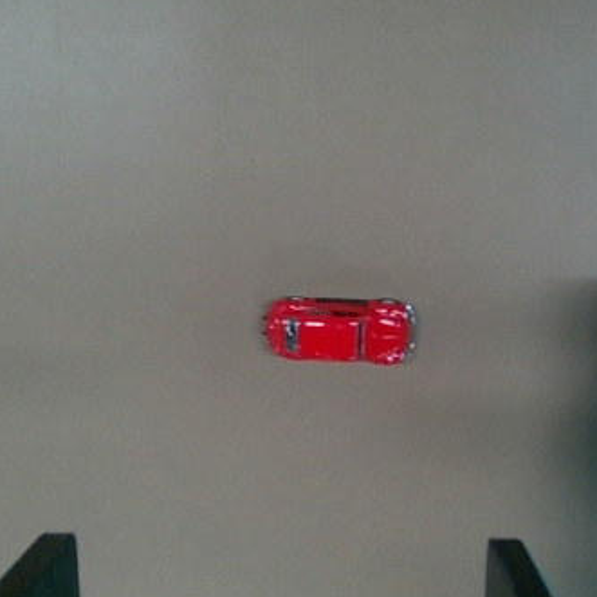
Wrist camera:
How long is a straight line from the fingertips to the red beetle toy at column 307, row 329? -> Around 34.2 cm to the red beetle toy at column 307, row 329.
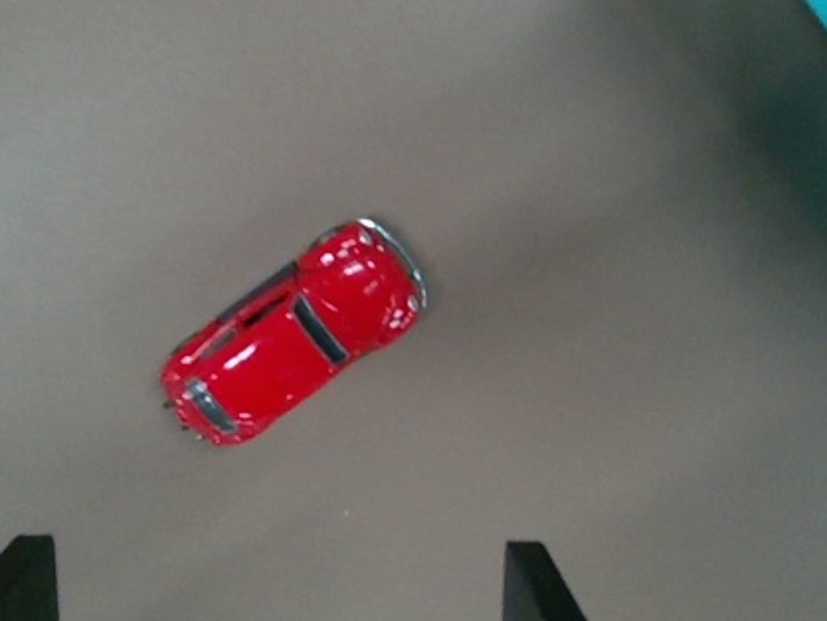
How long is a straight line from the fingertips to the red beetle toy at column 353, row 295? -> Around 13.1 cm to the red beetle toy at column 353, row 295.
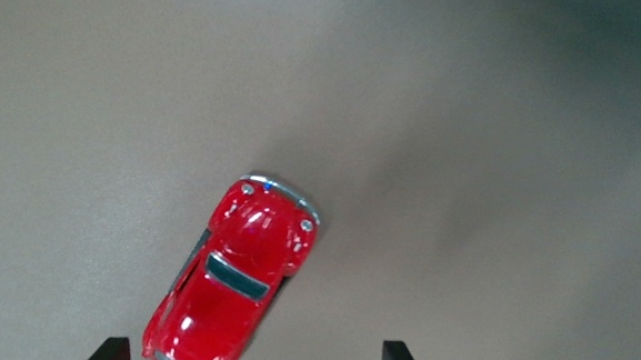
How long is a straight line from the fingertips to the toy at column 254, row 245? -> Around 4.8 cm to the toy at column 254, row 245.
